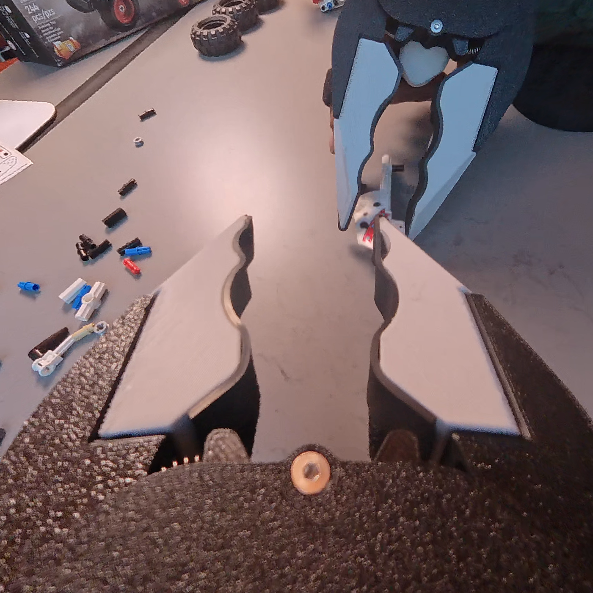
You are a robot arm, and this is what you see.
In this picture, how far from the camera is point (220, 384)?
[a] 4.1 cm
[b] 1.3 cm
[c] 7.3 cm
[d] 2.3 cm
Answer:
[c]
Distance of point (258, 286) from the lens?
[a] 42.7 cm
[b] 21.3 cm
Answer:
[b]
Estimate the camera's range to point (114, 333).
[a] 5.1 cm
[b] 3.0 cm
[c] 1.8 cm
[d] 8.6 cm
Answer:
[d]
